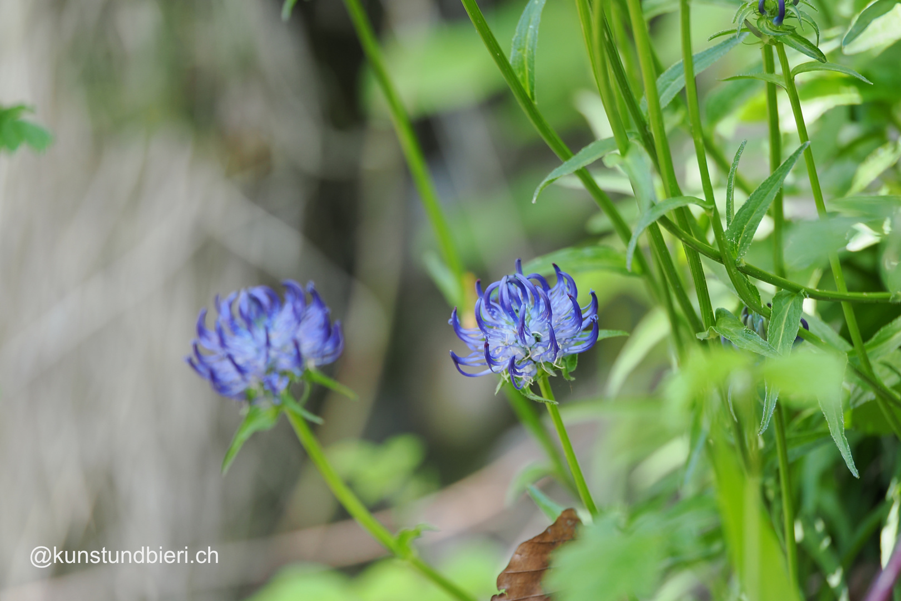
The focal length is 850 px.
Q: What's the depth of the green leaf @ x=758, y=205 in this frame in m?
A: 0.118m
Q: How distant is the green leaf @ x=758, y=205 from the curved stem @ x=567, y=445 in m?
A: 0.043m
